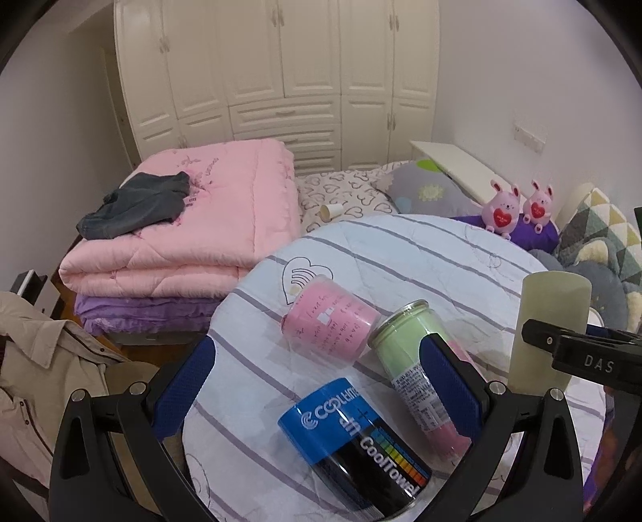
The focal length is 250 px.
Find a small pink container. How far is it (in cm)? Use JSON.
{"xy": [328, 321], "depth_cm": 19.5}
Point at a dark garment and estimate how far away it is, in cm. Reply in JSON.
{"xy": [148, 200], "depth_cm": 66.5}
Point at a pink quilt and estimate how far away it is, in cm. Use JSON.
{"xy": [239, 214], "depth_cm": 72.1}
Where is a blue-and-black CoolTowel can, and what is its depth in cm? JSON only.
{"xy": [337, 432], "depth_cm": 12.8}
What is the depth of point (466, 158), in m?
1.25
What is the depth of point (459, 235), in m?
0.34
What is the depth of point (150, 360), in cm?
89.7
